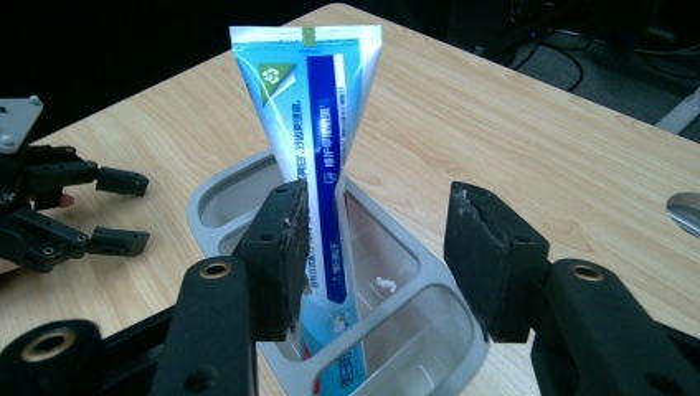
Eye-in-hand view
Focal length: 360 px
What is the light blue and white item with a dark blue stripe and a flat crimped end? It looks like a tube of toothpaste.
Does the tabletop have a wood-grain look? Yes, the tabletop has a light wood-grain look.
What depth would a depth sensor at the camera report for the holder located at [218, 202]? In cm, please. 19.2 cm.
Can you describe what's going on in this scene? A gripper's two black jaws are poised over a light wooden table, where a blue and white toothpaste tube stands in a grey compartmented holder. Another black gripper reaches in from the left, and some dark cables can be seen in the background beyond the table.
how far the surface at [510, 180] from the tube located at [317, 124]
In cm, please. 23.9 cm.
Give me the depth of the surface at [56, 215]. In cm, please. 33.6 cm.
Depth estimate for the tube located at [317, 124], please. In cm, please. 13.9 cm.
